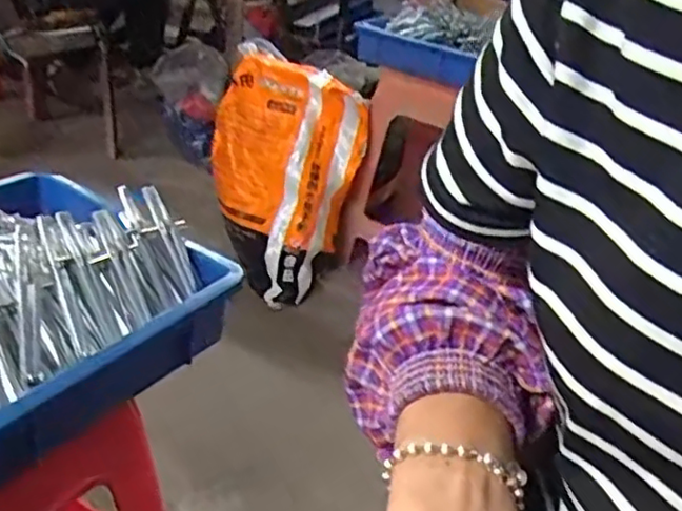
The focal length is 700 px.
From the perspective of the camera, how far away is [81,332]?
1.794 feet

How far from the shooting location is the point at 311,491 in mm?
1117

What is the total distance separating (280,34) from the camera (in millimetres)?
2192

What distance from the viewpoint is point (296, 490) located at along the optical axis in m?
1.102

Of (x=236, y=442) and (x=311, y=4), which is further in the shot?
(x=311, y=4)

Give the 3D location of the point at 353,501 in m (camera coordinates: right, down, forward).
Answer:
(0.020, 0.401, 1.138)

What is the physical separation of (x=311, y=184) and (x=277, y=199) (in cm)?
10.8

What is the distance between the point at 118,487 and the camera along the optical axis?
60.2 centimetres

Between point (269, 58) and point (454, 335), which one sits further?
point (269, 58)

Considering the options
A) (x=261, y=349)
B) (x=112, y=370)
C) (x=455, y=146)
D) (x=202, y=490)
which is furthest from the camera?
(x=261, y=349)

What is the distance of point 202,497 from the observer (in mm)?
1007

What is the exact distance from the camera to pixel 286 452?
113.9cm

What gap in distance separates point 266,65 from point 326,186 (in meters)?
0.268

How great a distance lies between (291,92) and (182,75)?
0.514 meters

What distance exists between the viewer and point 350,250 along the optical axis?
155.6 centimetres

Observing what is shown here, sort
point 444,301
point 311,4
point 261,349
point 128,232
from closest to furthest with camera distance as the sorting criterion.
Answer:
point 444,301 < point 128,232 < point 261,349 < point 311,4

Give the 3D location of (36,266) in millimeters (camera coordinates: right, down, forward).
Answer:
(-225, 8, 515)

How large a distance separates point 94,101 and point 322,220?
111.4 cm

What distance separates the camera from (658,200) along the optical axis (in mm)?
225

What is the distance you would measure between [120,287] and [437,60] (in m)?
1.017

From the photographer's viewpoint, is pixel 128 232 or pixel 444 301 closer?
pixel 444 301

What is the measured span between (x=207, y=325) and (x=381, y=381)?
261 mm

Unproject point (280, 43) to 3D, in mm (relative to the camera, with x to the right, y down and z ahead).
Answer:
(-186, -651, 2142)
